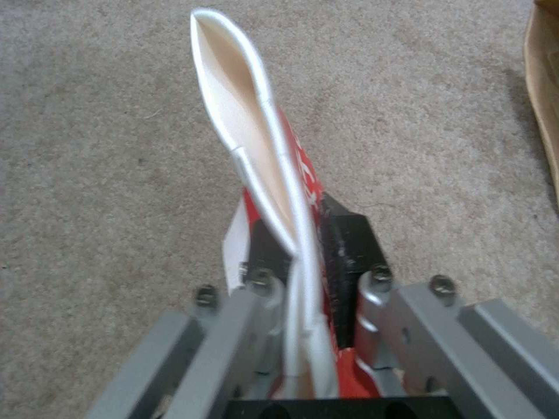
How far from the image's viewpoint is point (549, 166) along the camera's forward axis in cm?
21.7

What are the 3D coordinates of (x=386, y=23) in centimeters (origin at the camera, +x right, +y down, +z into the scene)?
(11.5, -15.0, 30.3)

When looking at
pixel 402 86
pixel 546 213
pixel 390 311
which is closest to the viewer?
pixel 390 311

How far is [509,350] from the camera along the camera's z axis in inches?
2.49

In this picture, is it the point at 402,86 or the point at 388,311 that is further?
the point at 402,86

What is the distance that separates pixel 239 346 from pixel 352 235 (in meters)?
0.053

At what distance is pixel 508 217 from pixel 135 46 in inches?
13.70

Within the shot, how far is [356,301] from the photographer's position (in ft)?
0.303

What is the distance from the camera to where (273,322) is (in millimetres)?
85

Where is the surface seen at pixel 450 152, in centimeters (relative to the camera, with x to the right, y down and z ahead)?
(13.7, -3.4, 22.4)

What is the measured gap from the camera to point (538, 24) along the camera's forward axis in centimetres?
24.0

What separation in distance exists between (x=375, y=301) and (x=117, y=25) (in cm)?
34.2

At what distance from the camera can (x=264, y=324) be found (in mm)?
81

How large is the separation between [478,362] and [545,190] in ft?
0.742

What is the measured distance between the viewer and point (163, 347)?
6.7cm

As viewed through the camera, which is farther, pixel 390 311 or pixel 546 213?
pixel 546 213

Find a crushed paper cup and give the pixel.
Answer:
(265, 174)

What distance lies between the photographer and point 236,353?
0.064 m
